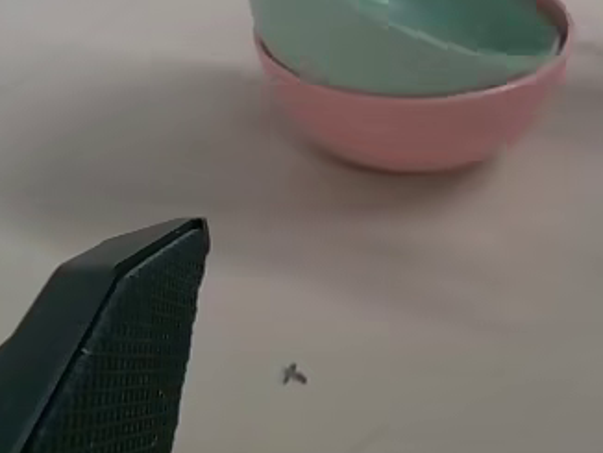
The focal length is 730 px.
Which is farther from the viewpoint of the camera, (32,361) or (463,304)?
(463,304)

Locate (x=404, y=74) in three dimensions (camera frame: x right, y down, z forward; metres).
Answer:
(0.037, -0.055, 0.261)

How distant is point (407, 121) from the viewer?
10.56 inches

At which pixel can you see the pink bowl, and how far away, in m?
[417,121], 0.267 m

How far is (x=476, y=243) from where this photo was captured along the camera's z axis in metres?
0.282

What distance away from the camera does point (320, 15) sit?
261mm

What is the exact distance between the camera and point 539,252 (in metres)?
0.277

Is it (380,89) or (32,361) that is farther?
(380,89)

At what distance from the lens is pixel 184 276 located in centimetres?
9.6

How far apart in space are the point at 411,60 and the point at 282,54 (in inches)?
2.19

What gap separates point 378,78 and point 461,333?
0.317ft

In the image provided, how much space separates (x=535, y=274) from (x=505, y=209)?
0.037 meters

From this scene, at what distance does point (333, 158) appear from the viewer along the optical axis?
1.078 ft

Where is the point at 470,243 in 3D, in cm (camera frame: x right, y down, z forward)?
(6.6, 0.7, 28.3)

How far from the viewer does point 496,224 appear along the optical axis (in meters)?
0.290

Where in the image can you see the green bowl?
[396, 24]

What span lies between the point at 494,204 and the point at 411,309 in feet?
0.225

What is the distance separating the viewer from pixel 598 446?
0.215m
